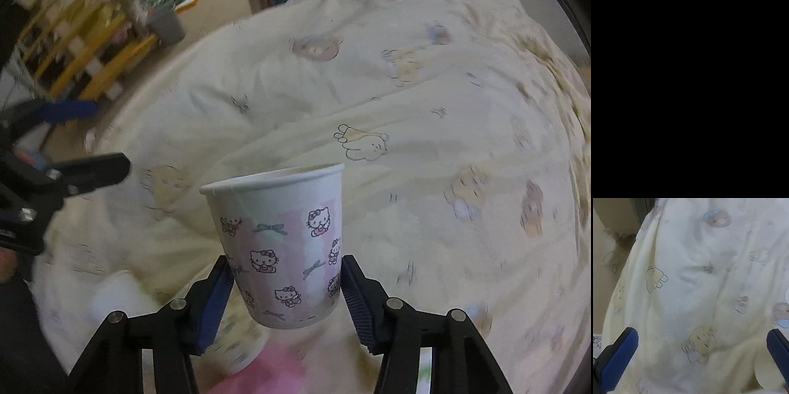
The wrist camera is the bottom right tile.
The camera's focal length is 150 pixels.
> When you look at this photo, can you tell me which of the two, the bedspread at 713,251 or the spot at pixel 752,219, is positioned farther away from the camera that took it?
the spot at pixel 752,219
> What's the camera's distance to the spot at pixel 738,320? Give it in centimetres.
23.1 centimetres
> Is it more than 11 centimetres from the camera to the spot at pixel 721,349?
yes
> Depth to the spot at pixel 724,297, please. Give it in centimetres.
23.5 centimetres
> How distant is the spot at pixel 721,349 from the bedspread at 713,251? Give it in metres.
0.155 metres
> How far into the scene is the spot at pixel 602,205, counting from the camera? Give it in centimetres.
53.3 centimetres
